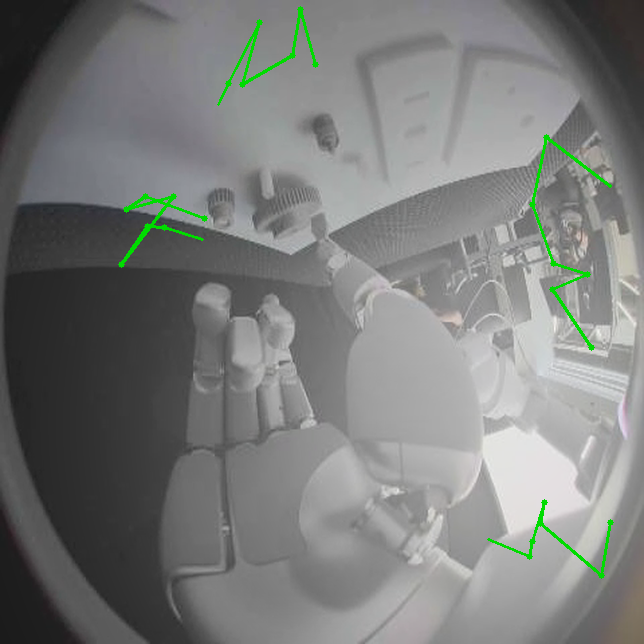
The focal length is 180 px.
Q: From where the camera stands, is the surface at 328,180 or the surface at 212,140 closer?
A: The surface at 212,140.
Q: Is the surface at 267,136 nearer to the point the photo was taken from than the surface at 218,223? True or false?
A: True.
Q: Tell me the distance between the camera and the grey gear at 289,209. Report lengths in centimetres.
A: Approx. 12.1cm.
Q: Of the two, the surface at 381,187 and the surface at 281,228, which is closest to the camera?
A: The surface at 281,228.
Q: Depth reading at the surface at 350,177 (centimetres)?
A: Approx. 14.4cm.
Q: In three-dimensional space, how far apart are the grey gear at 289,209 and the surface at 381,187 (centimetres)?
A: Approx. 11.1cm.
